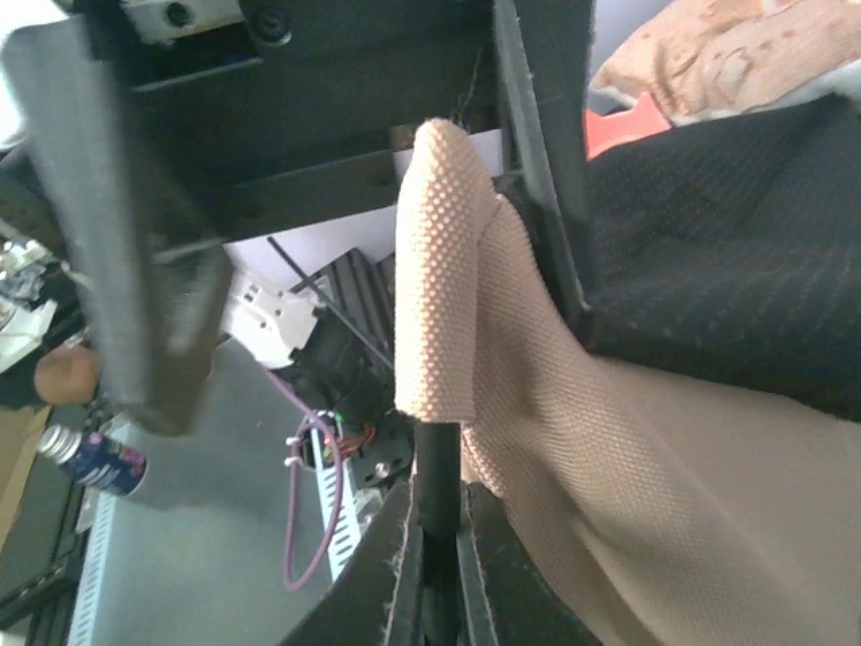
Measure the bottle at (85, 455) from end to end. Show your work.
Real size: about 13.7 cm
Edge pixels: (44, 434), (140, 483)
Size in the image = sqrt((140 - 44)^2 + (483 - 434)^2) = 108 px
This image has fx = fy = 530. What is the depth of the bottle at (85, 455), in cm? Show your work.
Distance = focal length * real size / size in the image = 530 * 13.7 / 108 = 67.2 cm
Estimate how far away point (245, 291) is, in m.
0.46
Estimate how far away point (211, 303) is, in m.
0.12
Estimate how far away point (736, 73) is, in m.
0.51
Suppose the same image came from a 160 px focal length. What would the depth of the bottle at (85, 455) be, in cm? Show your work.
Distance = focal length * real size / size in the image = 160 * 13.7 / 108 = 20.3 cm
